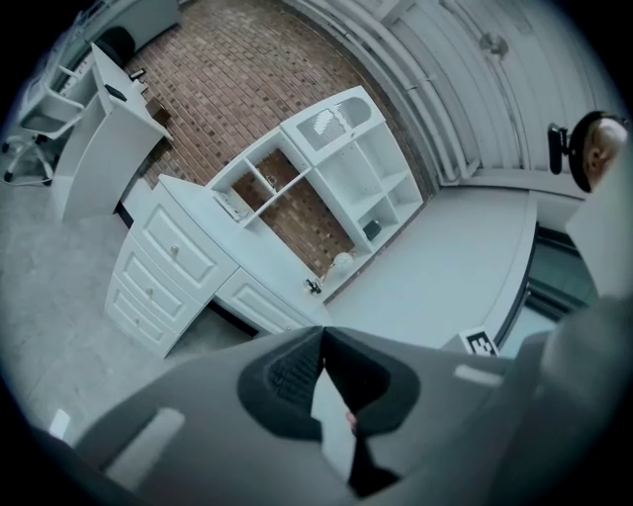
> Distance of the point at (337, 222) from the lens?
Close to 1.229 metres.
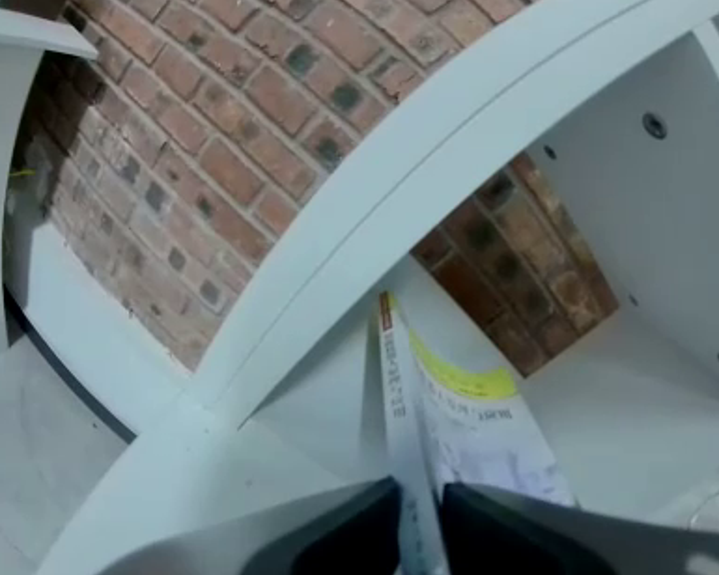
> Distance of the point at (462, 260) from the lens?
Close to 0.378 metres.
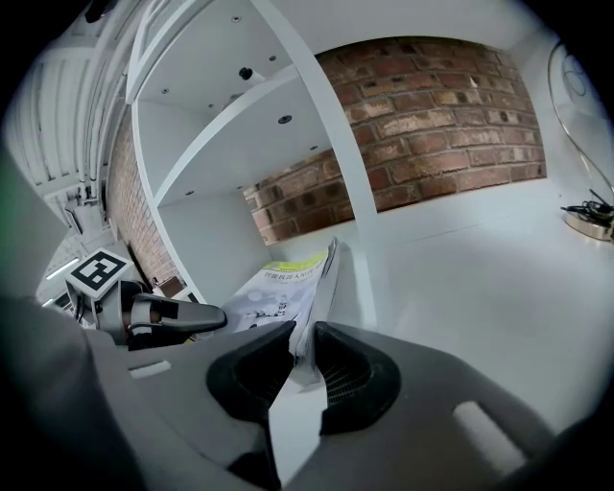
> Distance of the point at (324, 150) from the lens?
Close to 0.263 metres.
